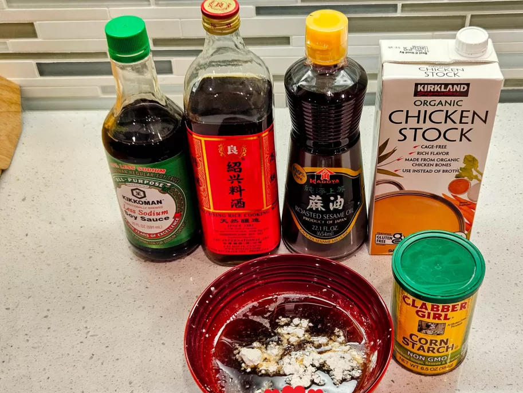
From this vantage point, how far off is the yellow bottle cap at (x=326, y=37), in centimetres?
The distance from the camera to the yellow bottle cap at (x=326, y=37) is 76.1 centimetres.
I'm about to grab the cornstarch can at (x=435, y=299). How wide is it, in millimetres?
The cornstarch can at (x=435, y=299) is roughly 62 millimetres across.
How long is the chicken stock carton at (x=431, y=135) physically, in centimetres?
A ruler laid along the chicken stock carton at (x=431, y=135) would read about 19.3 centimetres.
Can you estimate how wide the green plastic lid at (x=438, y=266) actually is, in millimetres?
The real width of the green plastic lid at (x=438, y=266) is roughly 71 millimetres.
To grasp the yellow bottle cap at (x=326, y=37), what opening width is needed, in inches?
For the yellow bottle cap at (x=326, y=37), the width is 1.3 inches.
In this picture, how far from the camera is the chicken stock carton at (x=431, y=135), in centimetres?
The depth of the chicken stock carton at (x=431, y=135) is 81.4 centimetres.
